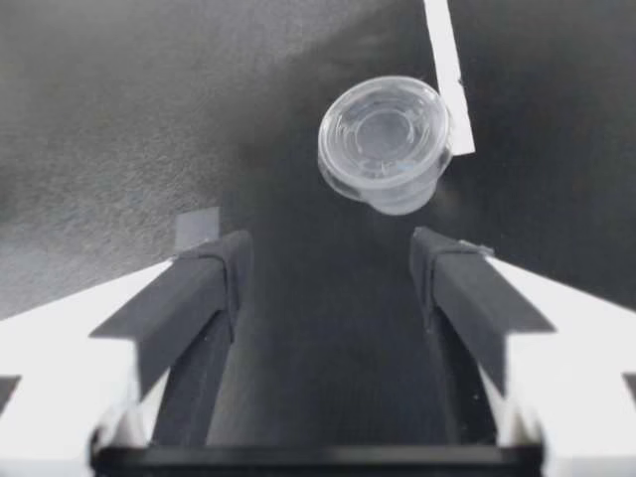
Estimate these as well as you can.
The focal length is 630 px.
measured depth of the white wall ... Not in the image
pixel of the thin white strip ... 449,80
